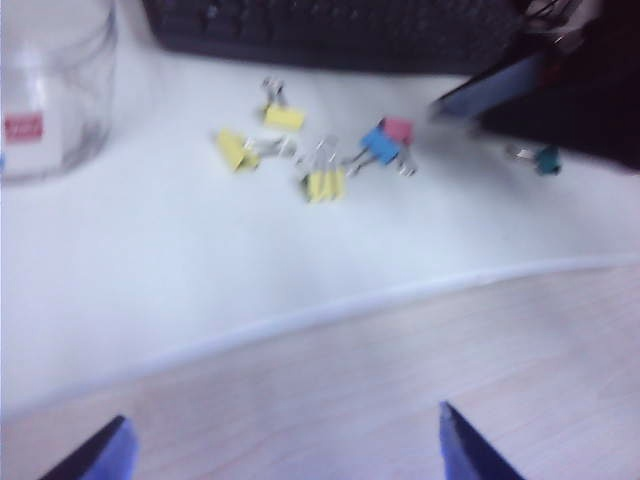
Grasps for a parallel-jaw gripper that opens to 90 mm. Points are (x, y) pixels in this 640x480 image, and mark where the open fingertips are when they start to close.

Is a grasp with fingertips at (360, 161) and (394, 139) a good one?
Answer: No

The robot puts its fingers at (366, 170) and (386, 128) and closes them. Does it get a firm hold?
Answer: No

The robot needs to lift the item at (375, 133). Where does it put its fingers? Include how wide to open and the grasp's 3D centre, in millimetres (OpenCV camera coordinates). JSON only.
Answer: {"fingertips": [[352, 129], [404, 169]], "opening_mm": 48, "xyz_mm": [36, -66, 329]}

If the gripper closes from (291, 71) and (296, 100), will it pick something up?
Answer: No

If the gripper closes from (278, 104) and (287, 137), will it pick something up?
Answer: Yes

